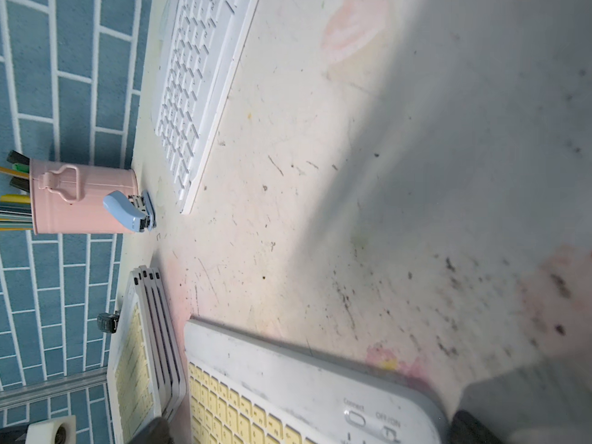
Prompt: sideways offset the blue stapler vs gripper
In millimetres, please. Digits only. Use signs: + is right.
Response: -208

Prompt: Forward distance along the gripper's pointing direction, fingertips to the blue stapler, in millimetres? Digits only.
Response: 284

